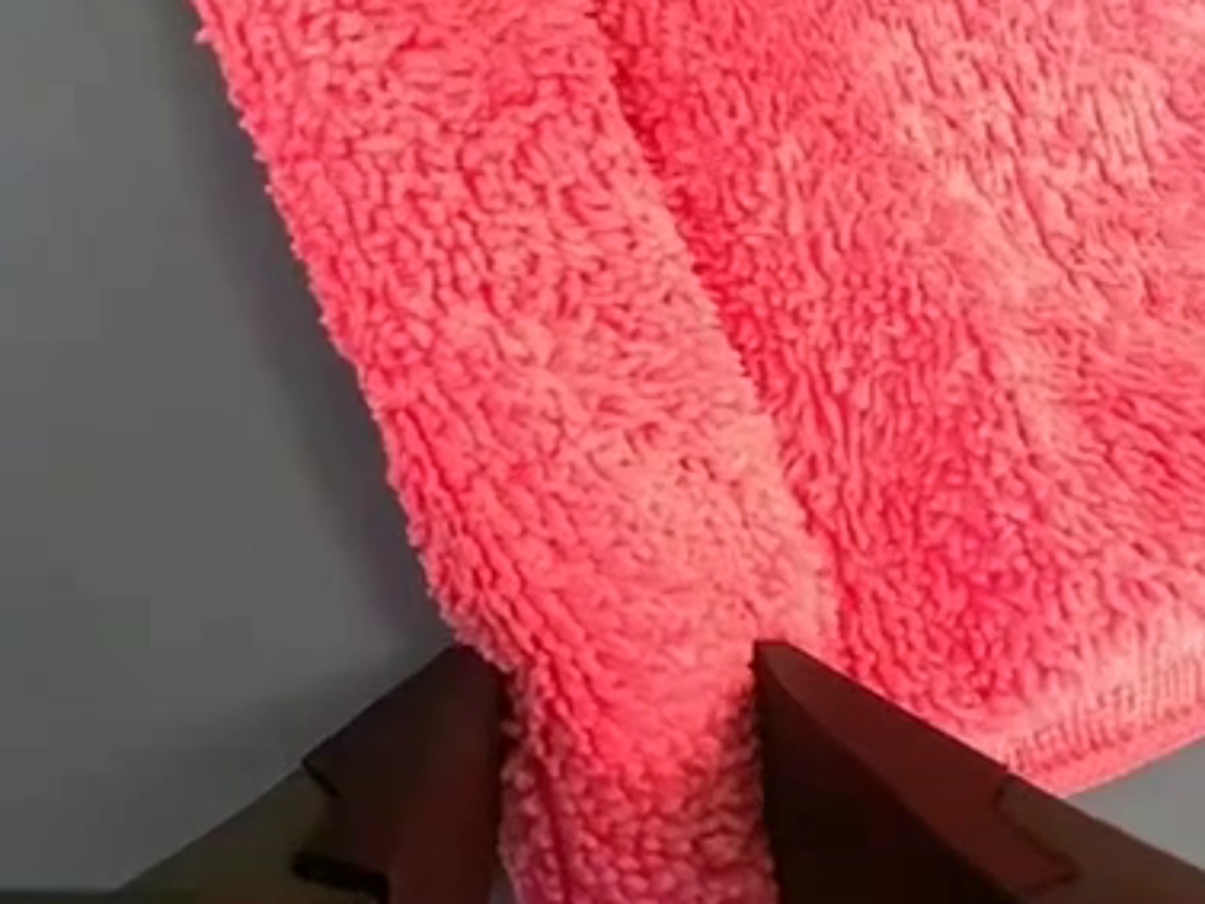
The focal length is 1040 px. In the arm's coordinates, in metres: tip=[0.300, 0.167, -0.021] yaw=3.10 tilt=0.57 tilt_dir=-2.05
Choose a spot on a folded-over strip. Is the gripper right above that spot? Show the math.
Folded-over strip: pixel (640, 793)
Where the gripper would land: (609, 685)
Error right in the image ≈ -0.001 m
Error up in the image ≈ -0.010 m
Image right, in the arm's axes = (cos(yaw), sin(yaw)) = (cos(3.10), sin(3.10)) = (-0.999, 0.042)
Image up, in the arm's axes = (-sin(yaw), cos(yaw)) = (-0.042, -0.999)
Move = error right × image right + error up × image up = -0.001 × (-0.999, 0.042) + (-0.010) × (-0.042, -0.999) = (0.001, 0.010) m
Goal = tip + move = (0.300, 0.167) + (0.001, 0.010) = (0.301, 0.177) m
Distance to move = √(0.001² + 0.010²) = 0.010 m
Lined up (within 0.02 m)? 0.010 < 0.02, so yes
